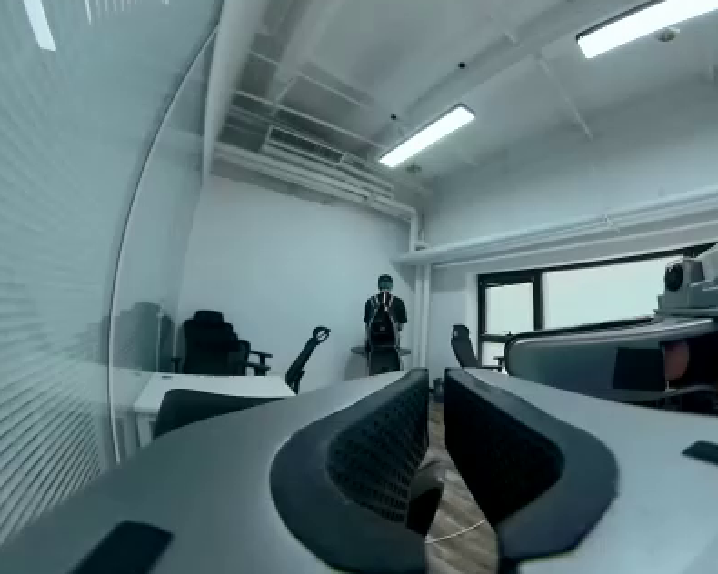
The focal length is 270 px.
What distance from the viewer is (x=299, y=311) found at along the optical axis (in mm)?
3098

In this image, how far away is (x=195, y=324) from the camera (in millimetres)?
2443

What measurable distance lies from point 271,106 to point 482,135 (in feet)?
7.259

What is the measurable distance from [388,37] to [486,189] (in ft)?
6.347

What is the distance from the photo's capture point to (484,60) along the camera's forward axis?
1456 mm

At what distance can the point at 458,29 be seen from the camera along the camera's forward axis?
1305 mm

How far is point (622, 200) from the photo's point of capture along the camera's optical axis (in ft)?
5.073

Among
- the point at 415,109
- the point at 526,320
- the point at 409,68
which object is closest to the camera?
the point at 409,68

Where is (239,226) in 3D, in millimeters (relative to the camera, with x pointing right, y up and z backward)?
(-1265, 593, -2833)

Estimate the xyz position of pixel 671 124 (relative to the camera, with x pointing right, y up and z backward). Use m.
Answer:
(2.507, 1.257, -1.043)

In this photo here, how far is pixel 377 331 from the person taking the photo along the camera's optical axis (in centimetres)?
271.1

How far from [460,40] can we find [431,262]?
2552 millimetres

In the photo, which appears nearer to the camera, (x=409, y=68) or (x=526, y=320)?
(x=409, y=68)

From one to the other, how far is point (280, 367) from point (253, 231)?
1442 mm

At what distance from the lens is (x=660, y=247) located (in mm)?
1432

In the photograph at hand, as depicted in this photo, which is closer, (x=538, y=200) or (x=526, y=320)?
(x=538, y=200)

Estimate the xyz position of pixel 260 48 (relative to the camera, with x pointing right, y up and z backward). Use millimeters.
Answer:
(-948, 1900, -1790)

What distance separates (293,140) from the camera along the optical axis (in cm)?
290.5

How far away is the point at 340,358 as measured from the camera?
3282mm

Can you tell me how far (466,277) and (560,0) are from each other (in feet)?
9.416

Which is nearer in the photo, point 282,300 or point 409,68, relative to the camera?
point 409,68

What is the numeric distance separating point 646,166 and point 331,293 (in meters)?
3.440

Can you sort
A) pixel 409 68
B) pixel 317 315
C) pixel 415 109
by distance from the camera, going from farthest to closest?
pixel 317 315 > pixel 415 109 > pixel 409 68
